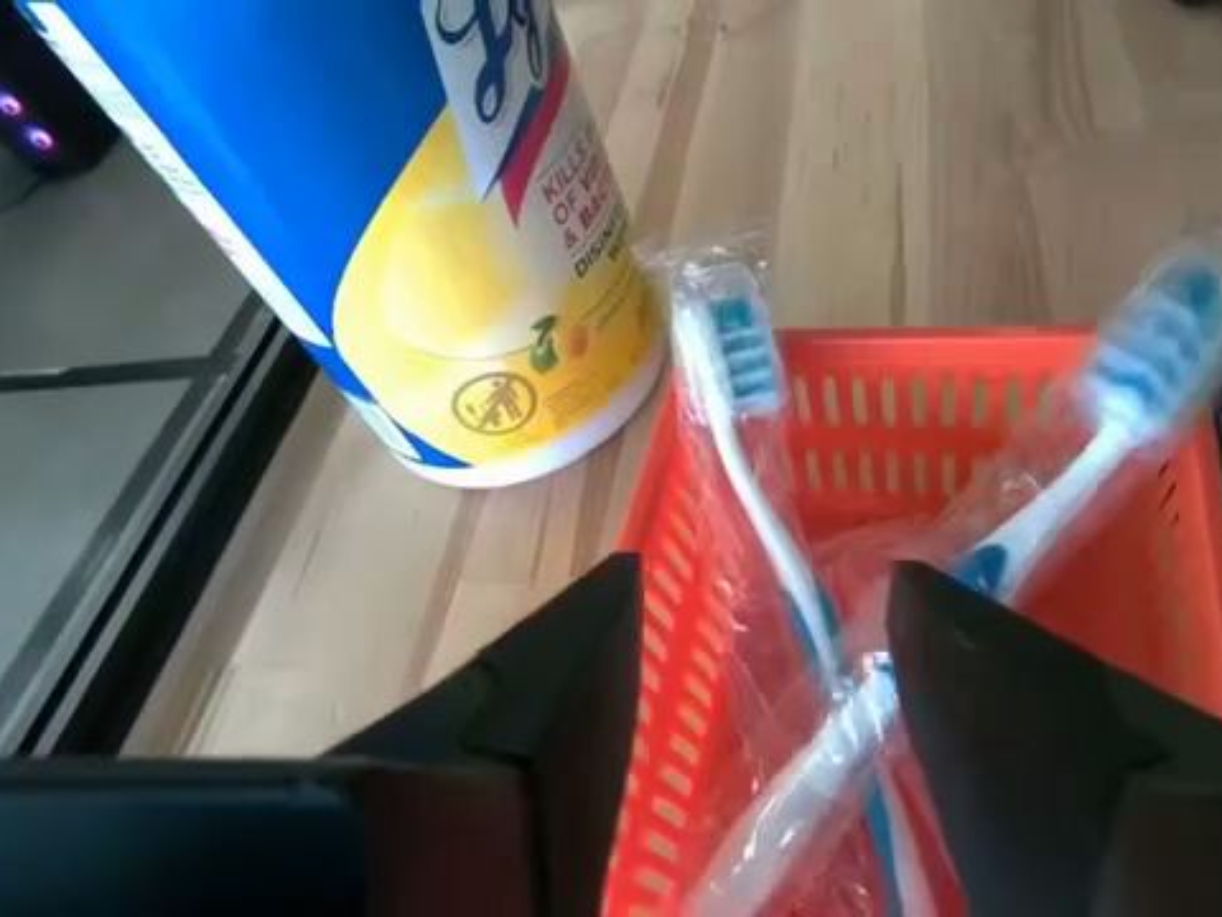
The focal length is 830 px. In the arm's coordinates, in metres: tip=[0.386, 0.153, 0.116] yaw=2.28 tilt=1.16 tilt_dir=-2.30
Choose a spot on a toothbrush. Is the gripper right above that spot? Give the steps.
Toothbrush: pixel (721, 327)
Spot straight below the gripper: (837, 780)
Gap right in the picture ≈ -0.010 m
Gap up in the picture ≈ 0.093 m
Picture right, in the arm's axes = (cos(yaw), sin(yaw)) = (cos(2.28), sin(2.28)) = (-0.651, 0.759)
Picture up, in the arm's axes = (-sin(yaw), cos(yaw)) = (-0.759, -0.651)
Move = gap right × picture right + gap up × picture up = -0.010 × (-0.651, 0.759) + 0.093 × (-0.759, -0.651) = (-0.064, -0.068) m
Goal = tip + move = (0.386, 0.153) + (-0.064, -0.068) = (0.322, 0.085) m
Distance to move = √((-0.064)² + (-0.068)²) = 0.093 m
Lined up (within 0.02 m)? 0.093 ≥ 0.02, so no
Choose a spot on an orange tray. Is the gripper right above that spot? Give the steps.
Orange tray: pixel (907, 398)
Spot straight below the gripper: (837, 780)
Gap right in the picture ≈ 0.029 m
Gap up in the picture ≈ 0.089 m
Picture right, in the arm's axes = (cos(yaw), sin(yaw)) = (cos(2.28), sin(2.28)) = (-0.651, 0.759)
Picture up, in the arm's axes = (-sin(yaw), cos(yaw)) = (-0.759, -0.651)
Move = gap right × picture right + gap up × picture up = 0.029 × (-0.651, 0.759) + 0.089 × (-0.759, -0.651) = (-0.086, -0.036) m
Goal = tip + move = (0.386, 0.153) + (-0.086, -0.036) = (0.300, 0.117) m
Distance to move = √((-0.086)² + (-0.036)²) = 0.093 m
Lined up (within 0.02 m)? 0.093 ≥ 0.02, so no
